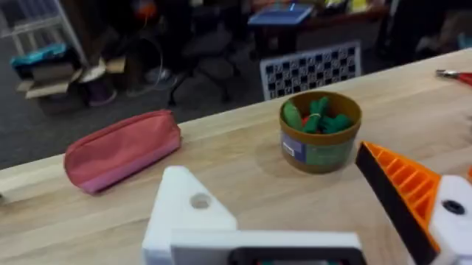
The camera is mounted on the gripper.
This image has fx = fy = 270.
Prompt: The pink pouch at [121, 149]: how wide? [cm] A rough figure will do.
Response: I'd say 11 cm.

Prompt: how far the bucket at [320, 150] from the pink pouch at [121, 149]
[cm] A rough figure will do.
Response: Straight line: 39 cm.

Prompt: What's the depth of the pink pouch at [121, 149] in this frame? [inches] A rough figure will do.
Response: The pink pouch at [121, 149] sits about 22 in away.

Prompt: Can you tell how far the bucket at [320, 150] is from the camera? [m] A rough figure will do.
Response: 0.44 m, roughly.

